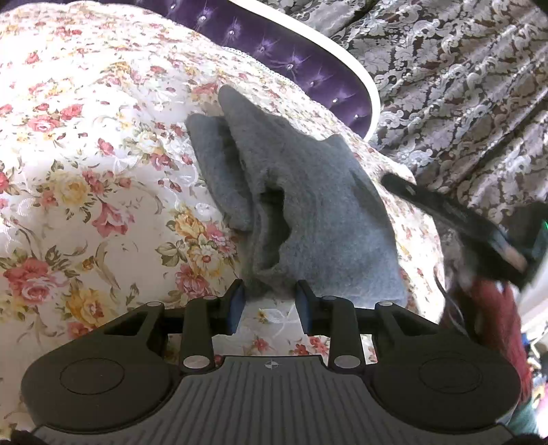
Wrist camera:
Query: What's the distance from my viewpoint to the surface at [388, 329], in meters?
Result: 0.073 metres
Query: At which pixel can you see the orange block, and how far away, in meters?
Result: Not in this picture
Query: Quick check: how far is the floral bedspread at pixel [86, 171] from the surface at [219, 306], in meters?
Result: 0.118 metres
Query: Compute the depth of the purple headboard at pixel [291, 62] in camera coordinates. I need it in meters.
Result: 0.598 metres
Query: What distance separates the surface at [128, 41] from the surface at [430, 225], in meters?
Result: 0.900 metres
